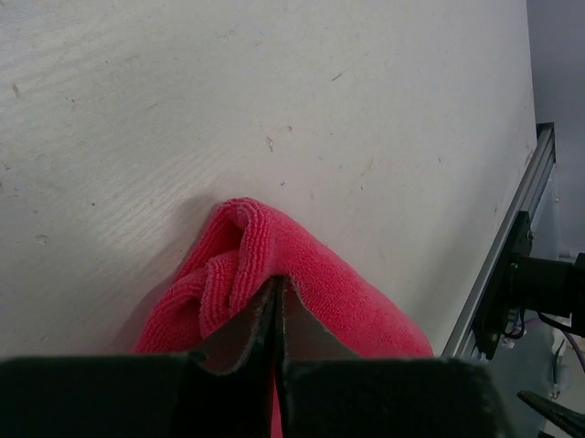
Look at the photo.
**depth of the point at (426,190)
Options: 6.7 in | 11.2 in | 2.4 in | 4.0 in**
11.2 in

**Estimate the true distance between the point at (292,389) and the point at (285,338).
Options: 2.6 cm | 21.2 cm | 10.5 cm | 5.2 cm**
5.2 cm

